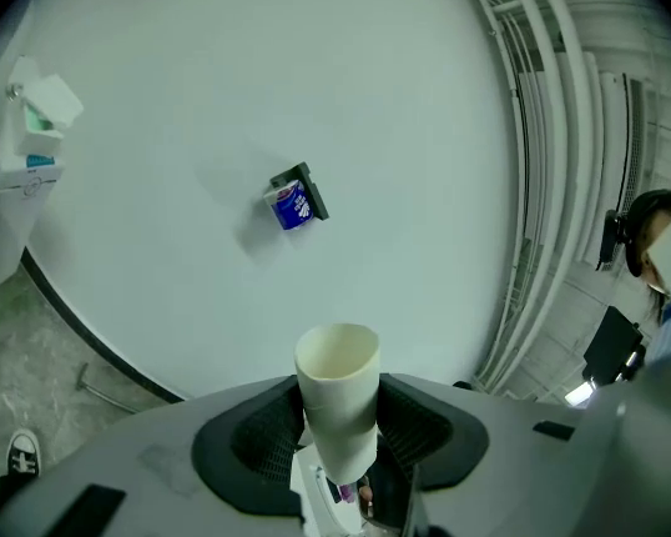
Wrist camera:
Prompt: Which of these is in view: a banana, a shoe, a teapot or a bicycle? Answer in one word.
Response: Shoe

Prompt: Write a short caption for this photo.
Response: A black two-fingered gripper holds a white cup above a pale tabletop.

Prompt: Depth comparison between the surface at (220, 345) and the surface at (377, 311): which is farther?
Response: surface at (377, 311)

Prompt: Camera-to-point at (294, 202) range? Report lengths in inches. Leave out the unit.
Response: 18.0

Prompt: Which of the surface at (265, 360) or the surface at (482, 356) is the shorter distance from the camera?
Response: surface at (265, 360)

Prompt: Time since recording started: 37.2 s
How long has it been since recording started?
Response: 37.2 seconds

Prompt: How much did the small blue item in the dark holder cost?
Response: The photo doesn't show a price, so I can't tell what it cost.

